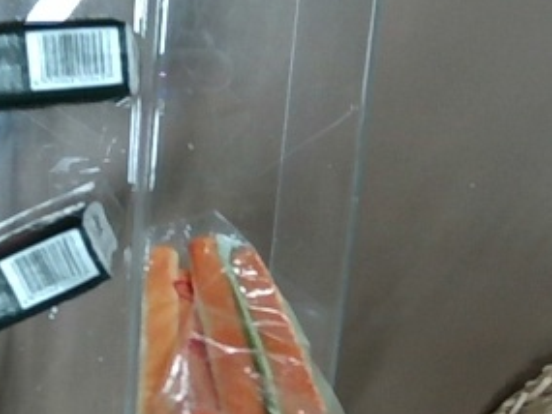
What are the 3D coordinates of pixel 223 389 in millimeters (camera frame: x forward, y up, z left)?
(203, -50, 15)

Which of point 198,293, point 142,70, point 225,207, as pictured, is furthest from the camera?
point 225,207

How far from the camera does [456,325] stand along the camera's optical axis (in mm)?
448

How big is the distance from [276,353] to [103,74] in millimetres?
117

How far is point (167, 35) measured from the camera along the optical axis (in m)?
0.40

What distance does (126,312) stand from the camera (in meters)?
0.42

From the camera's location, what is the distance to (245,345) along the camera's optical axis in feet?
0.71

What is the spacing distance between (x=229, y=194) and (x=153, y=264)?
163mm

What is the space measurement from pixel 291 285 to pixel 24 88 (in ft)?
0.71

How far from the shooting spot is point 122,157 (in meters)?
0.41

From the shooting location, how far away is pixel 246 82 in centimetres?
40.8

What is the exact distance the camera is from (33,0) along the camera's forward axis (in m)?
0.39

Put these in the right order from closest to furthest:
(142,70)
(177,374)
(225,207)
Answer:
(177,374) → (142,70) → (225,207)

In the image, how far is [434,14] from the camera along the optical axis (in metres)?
0.41

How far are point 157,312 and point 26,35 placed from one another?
0.11m

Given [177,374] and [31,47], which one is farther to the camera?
[31,47]

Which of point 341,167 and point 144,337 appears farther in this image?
point 341,167

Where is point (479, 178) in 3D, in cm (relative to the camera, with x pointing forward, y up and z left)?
(43.4, 1.5, -11.3)

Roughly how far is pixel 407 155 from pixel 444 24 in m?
0.07

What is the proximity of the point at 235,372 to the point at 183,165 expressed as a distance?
21.9 centimetres

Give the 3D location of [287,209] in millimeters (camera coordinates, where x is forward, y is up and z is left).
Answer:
(423, -2, -6)

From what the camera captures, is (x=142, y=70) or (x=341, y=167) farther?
(x=341, y=167)

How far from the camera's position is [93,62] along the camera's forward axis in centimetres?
25.9
